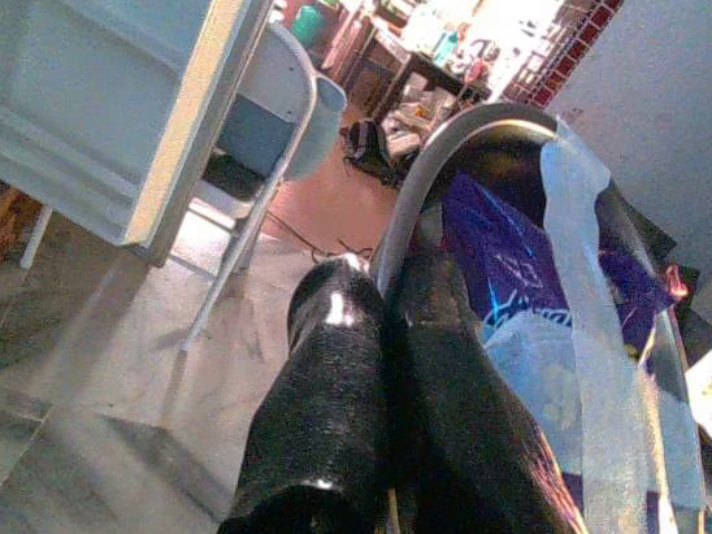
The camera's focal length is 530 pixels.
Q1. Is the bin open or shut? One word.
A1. Open

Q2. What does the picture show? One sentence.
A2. Two black gripper fingers reach down beside a round-rimmed bin holding a purple wrapper and pale strips, with a light-coloured chair, a black bag and a cluttered desk in the room beyond.

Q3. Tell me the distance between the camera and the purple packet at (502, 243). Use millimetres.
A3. 130 millimetres.

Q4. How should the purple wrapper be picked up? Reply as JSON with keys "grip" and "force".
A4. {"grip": "pinch a loose edge or fold", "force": "light"}

